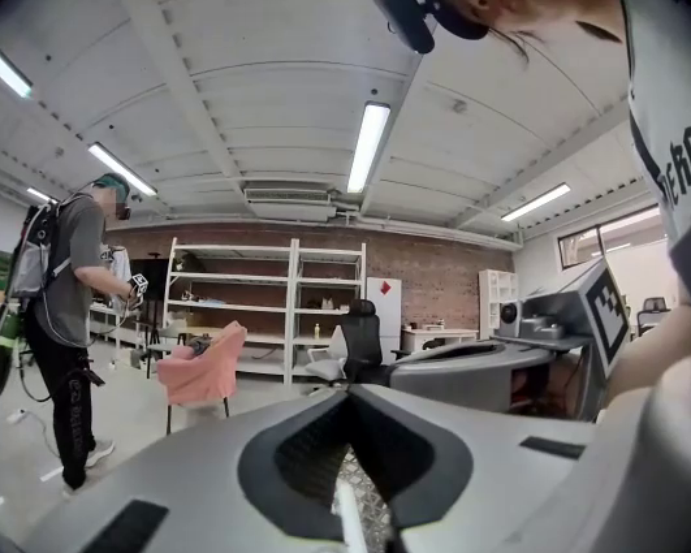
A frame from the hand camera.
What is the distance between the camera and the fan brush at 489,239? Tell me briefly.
This image doesn't seem to have a fan brush in it.
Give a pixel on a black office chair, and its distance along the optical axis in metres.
361,342, 1.82 m
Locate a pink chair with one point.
201,366
